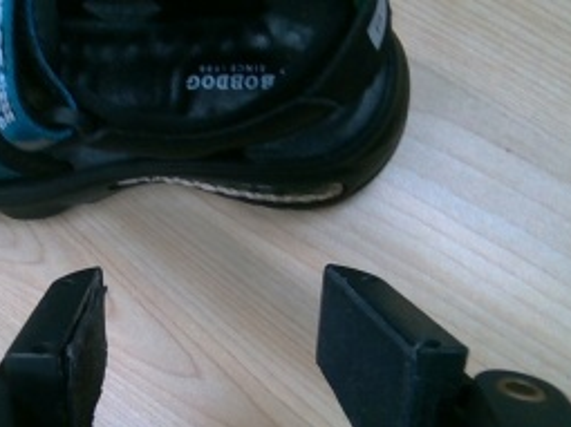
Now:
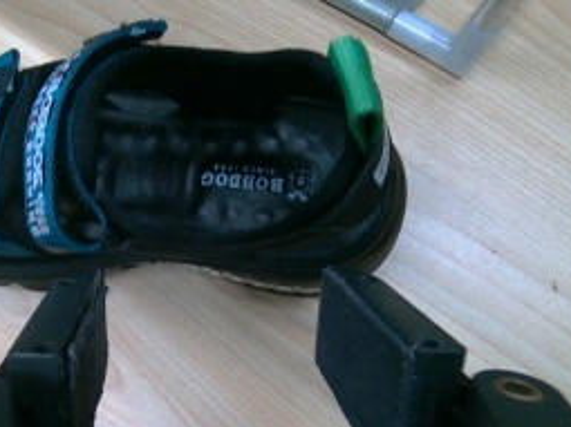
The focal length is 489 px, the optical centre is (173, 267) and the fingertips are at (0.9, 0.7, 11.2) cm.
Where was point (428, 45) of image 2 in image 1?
out of view
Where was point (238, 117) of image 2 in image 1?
[223, 13]
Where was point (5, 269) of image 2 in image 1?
out of view
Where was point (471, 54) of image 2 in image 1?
out of view
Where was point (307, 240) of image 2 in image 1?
[297, 117]
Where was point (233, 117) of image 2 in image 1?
[218, 14]
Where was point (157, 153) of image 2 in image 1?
[140, 61]
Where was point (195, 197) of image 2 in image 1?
[181, 104]
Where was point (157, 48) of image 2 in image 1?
out of view
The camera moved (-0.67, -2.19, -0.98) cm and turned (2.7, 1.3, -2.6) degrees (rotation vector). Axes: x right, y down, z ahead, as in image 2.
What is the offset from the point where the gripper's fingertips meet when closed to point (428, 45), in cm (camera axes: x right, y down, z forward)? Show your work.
In image 1: out of view, so can't triangulate
Depth by eye: about 19.5 cm
Right of the camera: about 10.3 cm
Down from the camera: about -9.0 cm
From the fingertips = (right, down, depth) - fingertips = (10.3, -9.0, 19.5) - (0.9, 0.7, 11.2) = (9.4, -9.7, 8.3) cm
Between the fingers? no
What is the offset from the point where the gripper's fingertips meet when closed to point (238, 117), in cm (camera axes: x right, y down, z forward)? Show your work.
In image 1: (223, 13)
Lens distortion: small
Without the rotation = (223, 13) rotated by (-2.7, -1.3, 2.6) degrees = (221, 44)
Shift in y = 44 - 117 = -73 px
Pixels from centre = 44 - 267 = -223 px
Depth = (focal length * move down - pixels from centre * move ahead) / shift = (489 * (-2.19) - (-223) * (-0.98)) / (-73) = (-1070.91 - 218.54) / (-73) = -1289.45 / (-73) = 17.7 cm
Right of the camera = (x - centre x) * depth / focal length = (238 - 173) * 17.7 / 489 = 2.4 cm
Down from the camera = (y - centre y) * depth / focal length = (117 - 267) * 17.7 / 489 = -5.4 cm
From the fingertips = (right, down, depth) - fingertips = (2.4, -5.4, 17.7) - (0.9, 0.7, 11.2) = (1.5, -6.1, 6.5) cm
Between the fingers? no
